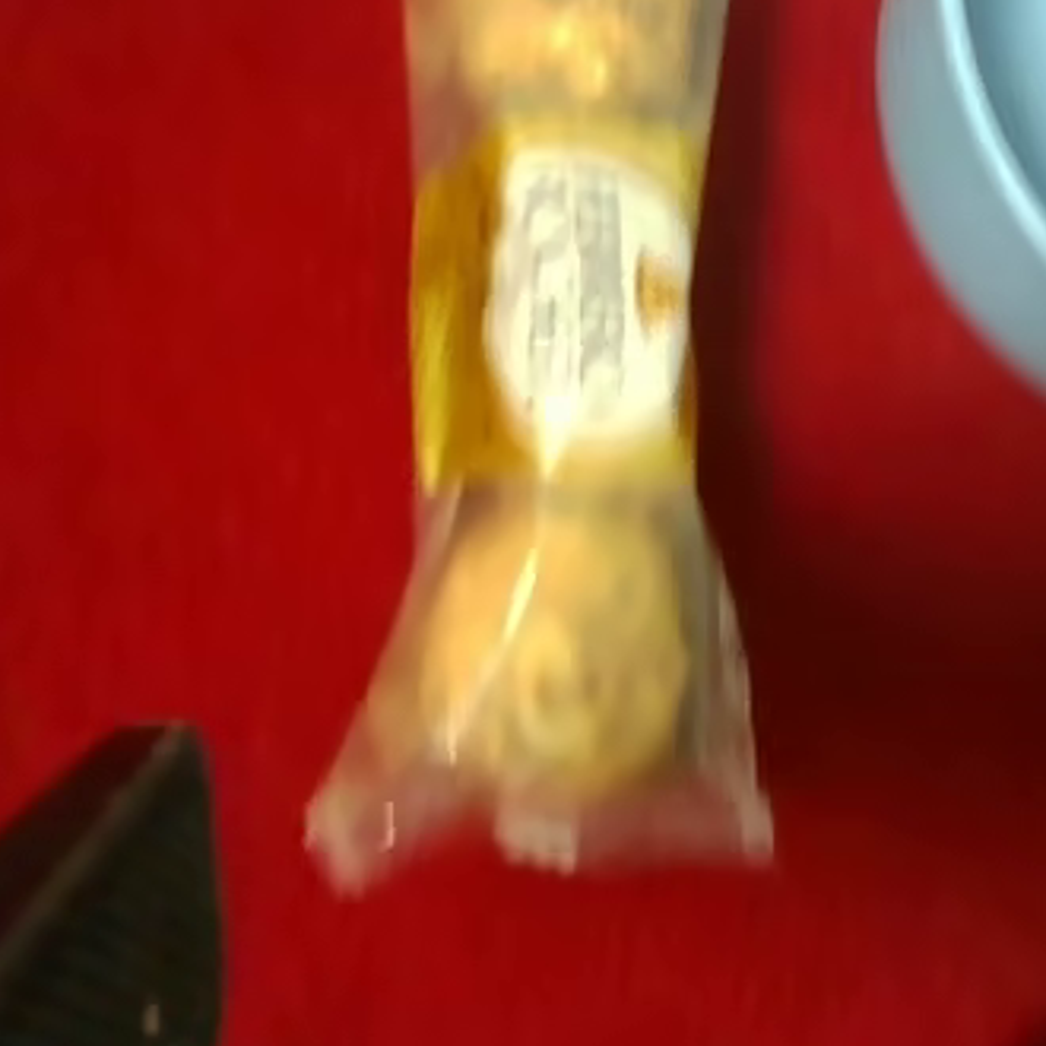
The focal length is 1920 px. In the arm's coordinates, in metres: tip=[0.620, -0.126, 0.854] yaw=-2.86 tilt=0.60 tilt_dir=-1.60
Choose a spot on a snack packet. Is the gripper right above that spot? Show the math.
Snack packet: at (556, 708)
Going straight down, the gripper lands at: (544, 760)
Gap right in the image ≈ 0.002 m
Gap up in the image ≈ 0.006 m
Image right, in the arm's axes = (cos(yaw), sin(yaw)) = (cos(-2.86), sin(-2.86)) = (-0.961, -0.278)
Image up, in the arm's axes = (-sin(yaw), cos(yaw)) = (0.278, -0.961)
Move = gap right * image right + gap up * image up = 0.002 * (-0.961, -0.278) + 0.006 * (0.278, -0.961) = (0.000, -0.006) m
Target = tip + move = (0.620, -0.126) + (0.000, -0.006) = (0.620, -0.132) m
Distance to move = sqrt(0.000^2 + (-0.006)^2) = 0.006 m
Lined up (within 0.02 m)? 0.006 < 0.02, so yes
